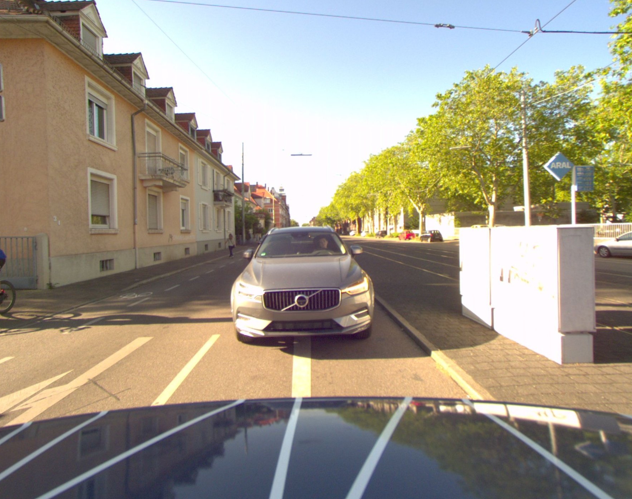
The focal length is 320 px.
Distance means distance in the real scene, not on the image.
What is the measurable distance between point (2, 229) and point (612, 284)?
53.9ft

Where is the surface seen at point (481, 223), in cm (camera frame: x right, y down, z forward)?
(2209, -359, 4467)

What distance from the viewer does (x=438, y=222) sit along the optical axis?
50.3 metres

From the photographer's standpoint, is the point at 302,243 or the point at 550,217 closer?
the point at 302,243

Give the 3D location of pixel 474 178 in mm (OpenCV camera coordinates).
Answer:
(16378, -7424, 34417)

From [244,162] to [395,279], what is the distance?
3185 centimetres

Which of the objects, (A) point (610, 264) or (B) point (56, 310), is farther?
(A) point (610, 264)

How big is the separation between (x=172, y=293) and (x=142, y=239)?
6.31m

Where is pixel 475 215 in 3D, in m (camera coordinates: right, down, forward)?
(21.29, -4.63, 44.55)

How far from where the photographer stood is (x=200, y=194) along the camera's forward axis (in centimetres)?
2255

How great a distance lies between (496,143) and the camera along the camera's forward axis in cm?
2790

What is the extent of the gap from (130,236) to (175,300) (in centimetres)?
665

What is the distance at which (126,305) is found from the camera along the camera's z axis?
802 centimetres

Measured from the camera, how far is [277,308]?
3839 mm

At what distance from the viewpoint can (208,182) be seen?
80.3 feet

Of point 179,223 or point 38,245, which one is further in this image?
point 179,223

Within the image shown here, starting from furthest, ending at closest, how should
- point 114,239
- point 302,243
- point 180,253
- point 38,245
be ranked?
point 180,253 → point 114,239 → point 38,245 → point 302,243

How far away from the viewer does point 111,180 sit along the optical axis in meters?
11.9

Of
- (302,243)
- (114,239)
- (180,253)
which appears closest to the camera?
(302,243)

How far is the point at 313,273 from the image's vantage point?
459 centimetres

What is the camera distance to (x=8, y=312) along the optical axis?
645 centimetres

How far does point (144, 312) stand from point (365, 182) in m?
60.7

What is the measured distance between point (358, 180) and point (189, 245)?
59017 millimetres
